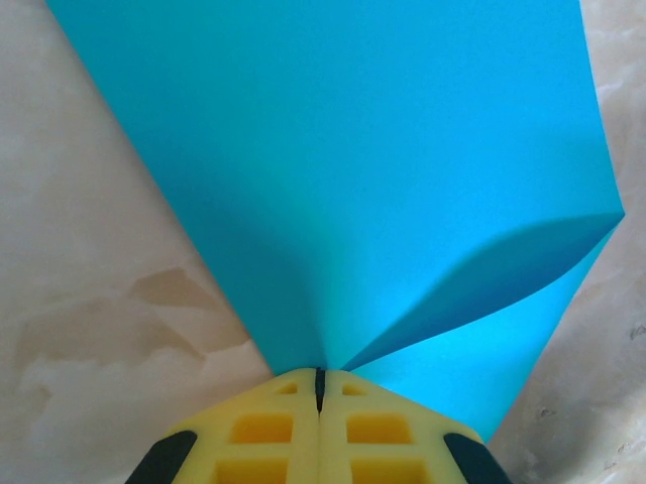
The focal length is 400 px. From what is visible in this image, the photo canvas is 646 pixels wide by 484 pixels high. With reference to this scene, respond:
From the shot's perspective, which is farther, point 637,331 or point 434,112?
point 637,331

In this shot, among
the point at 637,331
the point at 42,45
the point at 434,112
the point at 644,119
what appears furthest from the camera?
the point at 637,331

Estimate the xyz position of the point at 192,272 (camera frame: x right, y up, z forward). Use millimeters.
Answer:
(-23, -5, 73)

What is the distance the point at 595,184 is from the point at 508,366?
6.1 cm

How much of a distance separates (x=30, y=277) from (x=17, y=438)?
0.031 meters

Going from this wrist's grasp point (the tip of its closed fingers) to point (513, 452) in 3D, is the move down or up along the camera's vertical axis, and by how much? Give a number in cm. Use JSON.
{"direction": "down", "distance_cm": 4.2}

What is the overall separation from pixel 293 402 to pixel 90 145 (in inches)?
2.20

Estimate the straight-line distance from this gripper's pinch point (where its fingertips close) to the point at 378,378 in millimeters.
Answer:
17

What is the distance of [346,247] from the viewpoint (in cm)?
8.6

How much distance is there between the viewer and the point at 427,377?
109 millimetres

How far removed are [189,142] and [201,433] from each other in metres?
0.048

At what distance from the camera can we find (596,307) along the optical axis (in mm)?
137

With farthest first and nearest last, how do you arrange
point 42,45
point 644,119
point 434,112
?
point 644,119 → point 434,112 → point 42,45

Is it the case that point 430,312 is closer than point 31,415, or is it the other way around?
point 31,415

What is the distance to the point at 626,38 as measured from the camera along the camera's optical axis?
102mm

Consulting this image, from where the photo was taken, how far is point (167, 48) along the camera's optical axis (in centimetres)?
6.0

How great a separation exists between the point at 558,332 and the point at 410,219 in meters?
0.081

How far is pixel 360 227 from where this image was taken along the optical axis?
86 mm

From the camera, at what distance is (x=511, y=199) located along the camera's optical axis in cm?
10.3

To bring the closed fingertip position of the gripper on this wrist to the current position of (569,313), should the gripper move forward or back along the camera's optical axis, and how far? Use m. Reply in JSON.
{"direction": "forward", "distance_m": 0.038}

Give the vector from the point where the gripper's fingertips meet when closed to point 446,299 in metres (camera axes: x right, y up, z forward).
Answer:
(0.033, 0.020, 0.010)

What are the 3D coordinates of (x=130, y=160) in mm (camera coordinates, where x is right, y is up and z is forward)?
(-30, 14, 63)

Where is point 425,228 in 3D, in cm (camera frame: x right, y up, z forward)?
(2.6, 0.4, 9.4)

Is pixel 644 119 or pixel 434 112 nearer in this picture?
pixel 434 112

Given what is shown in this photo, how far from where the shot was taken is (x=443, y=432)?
0.064 metres

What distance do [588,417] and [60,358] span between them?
0.189 meters

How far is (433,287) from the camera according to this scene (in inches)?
3.94
